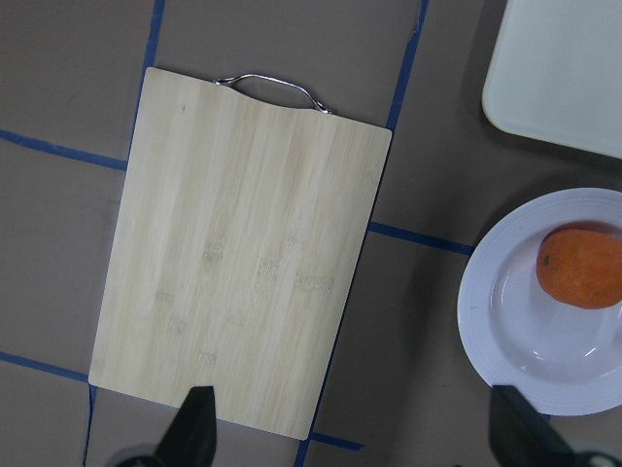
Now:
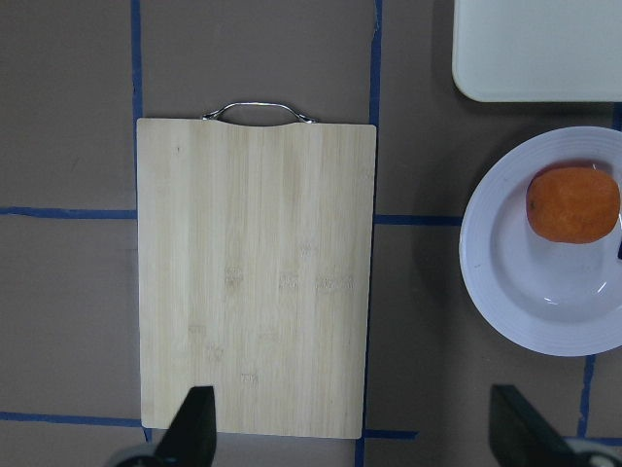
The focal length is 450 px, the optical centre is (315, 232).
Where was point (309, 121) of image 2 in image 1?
[325, 110]
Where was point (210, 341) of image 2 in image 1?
[175, 312]
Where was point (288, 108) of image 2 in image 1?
[306, 92]
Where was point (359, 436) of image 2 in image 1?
[304, 437]
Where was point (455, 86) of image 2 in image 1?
[481, 108]
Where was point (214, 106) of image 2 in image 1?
[230, 72]
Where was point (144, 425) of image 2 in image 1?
[90, 382]
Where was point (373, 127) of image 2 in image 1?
[389, 132]
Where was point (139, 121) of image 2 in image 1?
[149, 69]
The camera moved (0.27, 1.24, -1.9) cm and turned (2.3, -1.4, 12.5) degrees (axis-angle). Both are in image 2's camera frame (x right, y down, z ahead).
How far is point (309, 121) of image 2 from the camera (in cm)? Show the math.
Same point in image 1: (325, 110)
Lens distortion: small
With the camera's turn undone = (325, 110) rotated by (-2.3, 1.4, -12.5) degrees = (311, 129)
Shift in y = 129 − 121 = 8 px, too small to triangulate
Estimated depth ≈ 45.2 cm
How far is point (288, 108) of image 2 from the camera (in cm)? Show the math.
Same point in image 1: (306, 92)
Lens distortion: small
With the camera's turn undone = (306, 92) rotated by (-2.3, 1.4, -12.5) degrees = (289, 116)
Shift in y = 116 − 108 = 8 px, too small to triangulate
Estimated depth ≈ 45.0 cm
